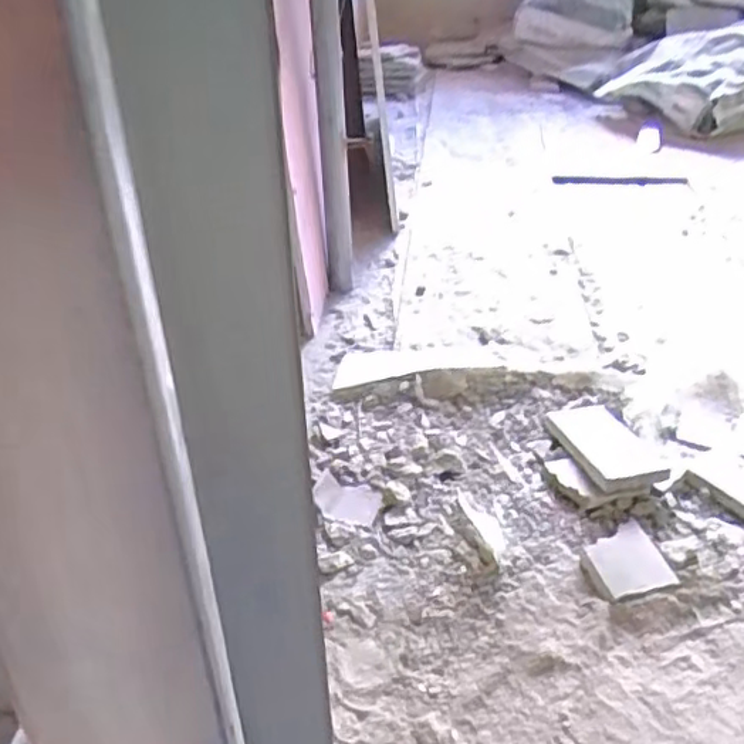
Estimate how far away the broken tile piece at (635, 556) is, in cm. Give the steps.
Edge pixels: (620, 524), (661, 590)
Physical size ≈ 7.9 cm
Apparent size = sqrt((661 - 620)^2 + (590 - 524)^2) = 78 px
Focal length ≈ 800 px
Distance from the camera = focal length * physical size / apparent size = 800 * 7.9 / 78 = 81.0 cm
